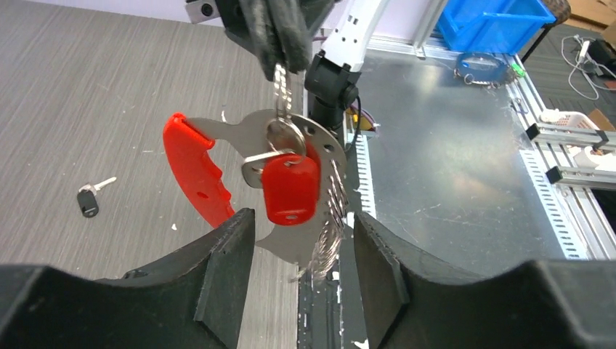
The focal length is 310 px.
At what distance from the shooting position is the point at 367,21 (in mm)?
452

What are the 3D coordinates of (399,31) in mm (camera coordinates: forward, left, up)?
(790, -231, 367)

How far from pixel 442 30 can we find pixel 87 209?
35.03 inches

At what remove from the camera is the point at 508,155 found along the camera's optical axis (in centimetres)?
64.7

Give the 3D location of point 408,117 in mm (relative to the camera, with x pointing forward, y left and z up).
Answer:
(666, -214, 126)

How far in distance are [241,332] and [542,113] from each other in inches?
31.26

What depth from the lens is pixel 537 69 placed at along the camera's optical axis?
227.8 cm

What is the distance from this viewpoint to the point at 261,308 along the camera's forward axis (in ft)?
1.408

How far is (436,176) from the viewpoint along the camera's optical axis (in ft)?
1.941

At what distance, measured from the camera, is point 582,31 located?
268.3cm

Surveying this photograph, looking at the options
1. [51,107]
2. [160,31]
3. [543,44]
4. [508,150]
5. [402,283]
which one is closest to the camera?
[402,283]

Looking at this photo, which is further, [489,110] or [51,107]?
[489,110]

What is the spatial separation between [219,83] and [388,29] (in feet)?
1.478

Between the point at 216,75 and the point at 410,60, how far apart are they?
467 mm

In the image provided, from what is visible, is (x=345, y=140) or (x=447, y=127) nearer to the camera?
(x=345, y=140)

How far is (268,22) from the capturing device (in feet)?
0.289

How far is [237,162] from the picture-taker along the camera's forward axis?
547 mm

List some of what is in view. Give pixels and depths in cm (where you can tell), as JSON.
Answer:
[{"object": "long curved red tag", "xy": [192, 171]}, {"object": "black-headed key", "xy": [88, 200], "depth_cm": 47.4}, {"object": "red-headed key", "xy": [290, 187]}, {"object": "grey ring", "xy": [283, 134]}]
